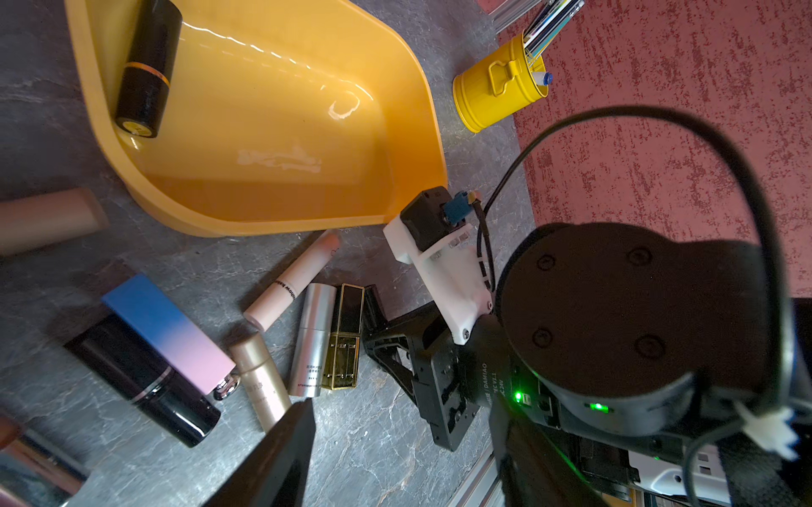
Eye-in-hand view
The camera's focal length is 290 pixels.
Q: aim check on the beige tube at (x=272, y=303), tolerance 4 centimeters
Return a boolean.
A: False
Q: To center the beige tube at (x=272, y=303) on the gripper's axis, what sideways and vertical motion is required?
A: Move 8.8 centimeters to the left and 2.8 centimeters down.
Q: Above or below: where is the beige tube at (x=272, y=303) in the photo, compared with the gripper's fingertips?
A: The beige tube at (x=272, y=303) appears above the gripper's fingertips in the photo.
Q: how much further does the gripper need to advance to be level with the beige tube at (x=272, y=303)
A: I'd say 9.5 centimeters.
